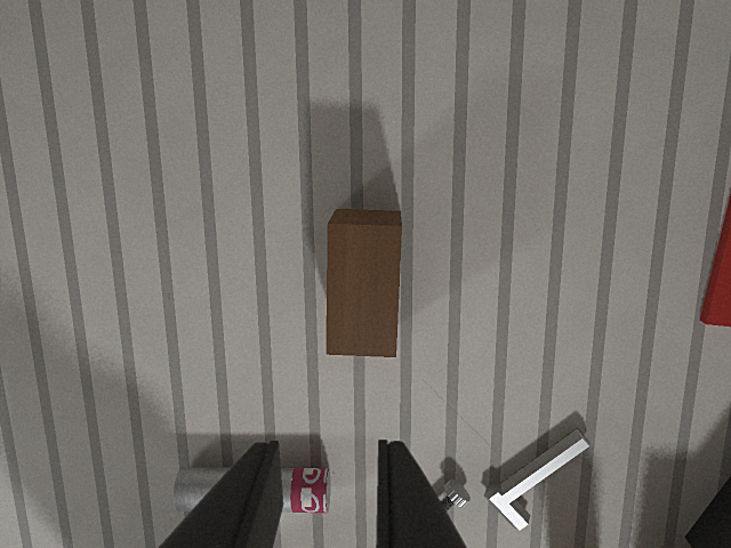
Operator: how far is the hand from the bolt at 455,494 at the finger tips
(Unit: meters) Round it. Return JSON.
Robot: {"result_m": 0.18}
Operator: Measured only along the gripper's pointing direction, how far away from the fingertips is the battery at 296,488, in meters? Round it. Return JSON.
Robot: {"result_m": 0.14}
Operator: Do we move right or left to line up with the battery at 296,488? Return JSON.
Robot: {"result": "left"}
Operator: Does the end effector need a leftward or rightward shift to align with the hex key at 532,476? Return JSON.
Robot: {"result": "right"}
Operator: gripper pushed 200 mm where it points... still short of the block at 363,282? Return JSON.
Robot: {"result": false}
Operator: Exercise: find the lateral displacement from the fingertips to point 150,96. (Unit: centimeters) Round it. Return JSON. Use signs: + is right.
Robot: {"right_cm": -8}
